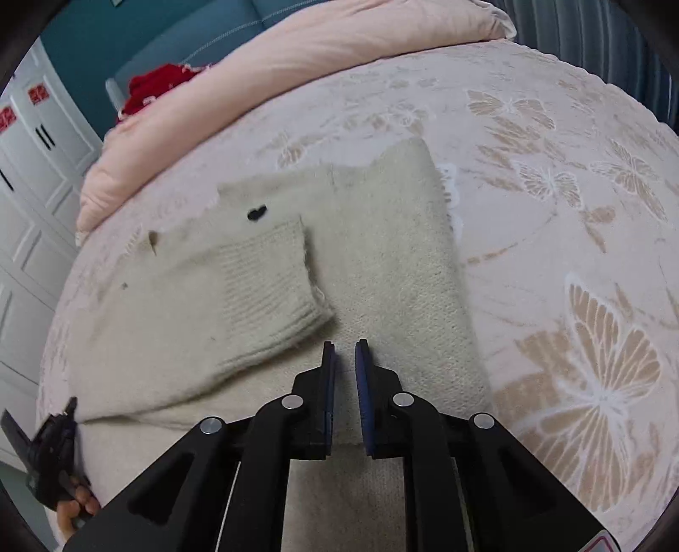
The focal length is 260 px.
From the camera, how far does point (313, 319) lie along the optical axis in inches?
5.05

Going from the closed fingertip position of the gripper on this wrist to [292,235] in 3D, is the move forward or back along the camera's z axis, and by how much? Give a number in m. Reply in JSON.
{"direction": "forward", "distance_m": 0.034}

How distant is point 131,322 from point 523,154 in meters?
0.40

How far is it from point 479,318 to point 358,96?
0.41m

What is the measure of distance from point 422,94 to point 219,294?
390 mm

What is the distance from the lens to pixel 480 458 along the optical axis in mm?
51

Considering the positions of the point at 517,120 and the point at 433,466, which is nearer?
the point at 433,466

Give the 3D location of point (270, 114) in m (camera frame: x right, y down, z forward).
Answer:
(-0.146, -0.353, 0.444)

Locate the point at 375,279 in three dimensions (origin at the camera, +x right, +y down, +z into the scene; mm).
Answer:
(18, -3, 140)

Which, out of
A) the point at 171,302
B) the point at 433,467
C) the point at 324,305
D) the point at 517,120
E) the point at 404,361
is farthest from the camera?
the point at 517,120

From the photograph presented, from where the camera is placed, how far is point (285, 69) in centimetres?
47.7

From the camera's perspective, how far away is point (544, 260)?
130mm

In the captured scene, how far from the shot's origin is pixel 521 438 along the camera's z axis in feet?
0.29

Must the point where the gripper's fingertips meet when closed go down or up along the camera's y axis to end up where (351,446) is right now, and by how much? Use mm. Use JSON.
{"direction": "down", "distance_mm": 41}

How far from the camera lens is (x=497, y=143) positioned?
0.20 meters

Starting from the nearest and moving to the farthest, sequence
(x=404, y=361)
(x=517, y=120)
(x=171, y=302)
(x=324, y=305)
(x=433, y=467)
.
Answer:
(x=433, y=467) < (x=404, y=361) < (x=324, y=305) < (x=171, y=302) < (x=517, y=120)

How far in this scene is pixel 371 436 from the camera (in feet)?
0.22

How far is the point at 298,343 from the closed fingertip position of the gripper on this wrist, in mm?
25

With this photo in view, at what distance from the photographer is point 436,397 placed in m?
0.10

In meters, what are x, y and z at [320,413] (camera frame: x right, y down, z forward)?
(-0.006, 0.040, 0.074)

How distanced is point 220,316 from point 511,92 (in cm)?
48.9

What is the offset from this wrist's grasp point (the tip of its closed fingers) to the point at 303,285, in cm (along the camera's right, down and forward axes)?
(-2.1, -3.7, 1.0)

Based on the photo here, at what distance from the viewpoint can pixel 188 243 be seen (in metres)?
0.25

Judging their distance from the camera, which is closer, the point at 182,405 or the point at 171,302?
the point at 182,405

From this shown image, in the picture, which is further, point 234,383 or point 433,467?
point 234,383

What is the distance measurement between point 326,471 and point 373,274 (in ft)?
0.35

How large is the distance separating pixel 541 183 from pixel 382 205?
147 mm
